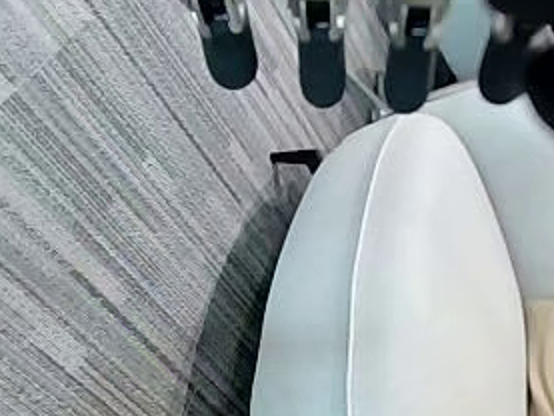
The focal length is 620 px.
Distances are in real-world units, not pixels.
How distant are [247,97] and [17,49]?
1.523 ft

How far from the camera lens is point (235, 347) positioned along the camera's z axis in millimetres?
1031

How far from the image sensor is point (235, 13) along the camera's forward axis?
0.511 ft

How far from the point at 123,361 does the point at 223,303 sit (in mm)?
209

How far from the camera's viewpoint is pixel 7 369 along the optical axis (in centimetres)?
73.7

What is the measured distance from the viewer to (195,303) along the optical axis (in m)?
0.979

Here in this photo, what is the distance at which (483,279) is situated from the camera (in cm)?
97.0

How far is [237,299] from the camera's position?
1.057 metres

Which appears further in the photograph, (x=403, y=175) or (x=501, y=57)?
(x=403, y=175)

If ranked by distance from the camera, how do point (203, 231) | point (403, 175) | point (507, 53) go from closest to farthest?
point (507, 53) → point (403, 175) → point (203, 231)

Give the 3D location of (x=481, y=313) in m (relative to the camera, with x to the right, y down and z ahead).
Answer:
(0.312, 0.164, 0.919)

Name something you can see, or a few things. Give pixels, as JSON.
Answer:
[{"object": "pale upholstered seat", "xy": [397, 327]}]

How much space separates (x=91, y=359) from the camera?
819 millimetres

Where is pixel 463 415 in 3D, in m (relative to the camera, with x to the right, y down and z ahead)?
(0.235, 0.265, 0.764)

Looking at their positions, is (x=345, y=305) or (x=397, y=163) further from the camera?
(x=397, y=163)

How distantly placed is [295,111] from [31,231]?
690mm

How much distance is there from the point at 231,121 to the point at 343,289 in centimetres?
48.5

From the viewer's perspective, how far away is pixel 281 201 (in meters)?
1.235
